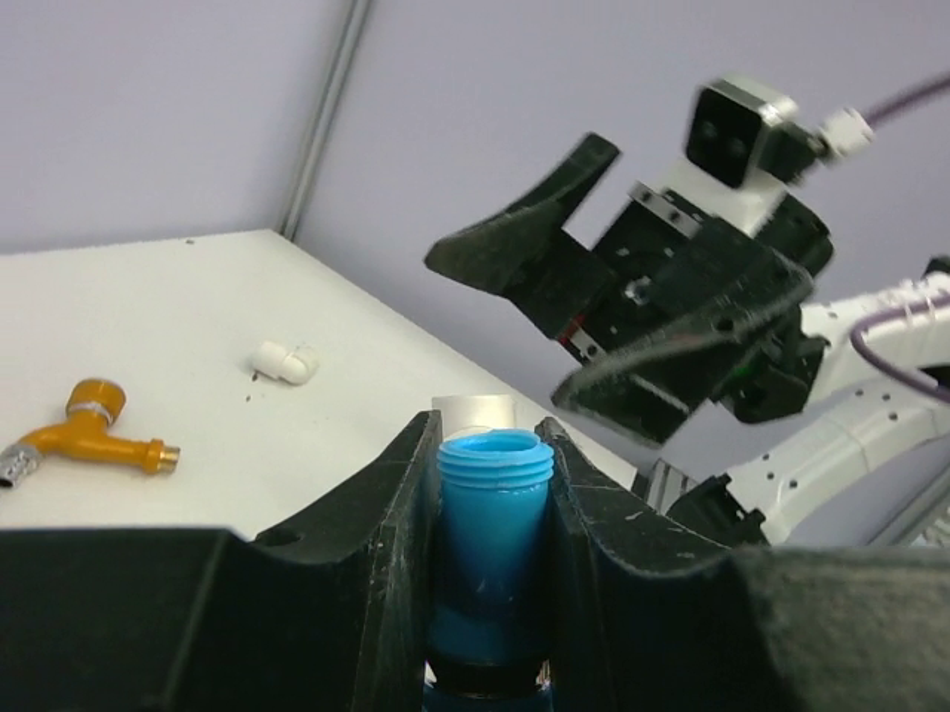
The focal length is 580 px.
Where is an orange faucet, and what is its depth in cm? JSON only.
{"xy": [97, 401], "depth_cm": 46.2}
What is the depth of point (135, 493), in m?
0.443
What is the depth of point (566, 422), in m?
0.884
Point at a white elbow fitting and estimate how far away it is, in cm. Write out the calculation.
Pixel: (285, 364)
Edge pixels: (255, 353), (315, 369)
Apparent span = sqrt((315 - 255)^2 + (369 - 353)^2) = 62 px
Real span ≈ 6.6 cm
Distance from the camera = focal length * real span / apparent span = 580 * 6.6 / 62 = 61.7 cm
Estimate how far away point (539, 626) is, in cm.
10.3
